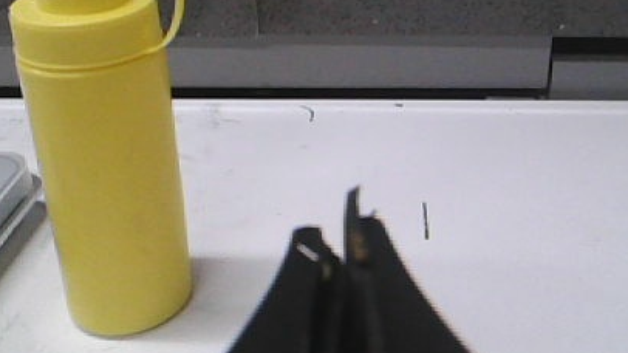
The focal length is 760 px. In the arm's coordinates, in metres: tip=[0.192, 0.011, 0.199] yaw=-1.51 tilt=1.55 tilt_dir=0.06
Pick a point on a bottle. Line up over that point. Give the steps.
Bottle: pixel (88, 37)
Where the gripper would land: below the picture
Gap right in the picture ≈ -0.103 m
Gap up in the picture ≈ 0.198 m
Picture right, in the arm's axes = (cos(yaw), sin(yaw)) = (cos(-1.51), sin(-1.51)) = (0.061, -0.998)
Picture up, in the arm's axes = (-sin(yaw), cos(yaw)) = (0.998, 0.061)
Move = gap right * picture right + gap up * picture up = -0.103 * (0.061, -0.998) + 0.198 * (0.998, 0.061) = (0.191, 0.115) m
Target = tip + move = (0.192, 0.011) + (0.191, 0.115) = (0.383, 0.126) m
Length of the move = sqrt(0.191^2 + 0.115^2) = 0.223 m
Lined up before the move (within 0.02 m)? 0.223 >= 0.02, so no
